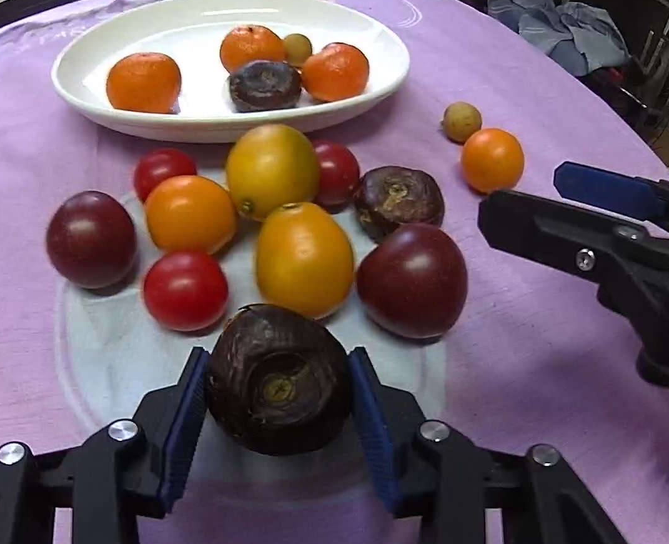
Estimate the distance from the camera to the surface at (33, 470). Tell me briefly. Answer: About 5.5 centimeters.
Estimate the distance from the camera to the surface at (249, 448). Tell me briefly. Answer: About 10.1 centimeters.
Estimate the distance from the camera to the surface at (510, 299). Tell me briefly. Answer: About 16.4 centimeters.
Estimate the distance from the camera to the surface at (71, 299). Tell me briefly. Answer: About 13.2 centimeters.
Estimate the distance from the camera to the surface at (86, 186). Tell me briefly. Answer: About 16.8 centimeters.
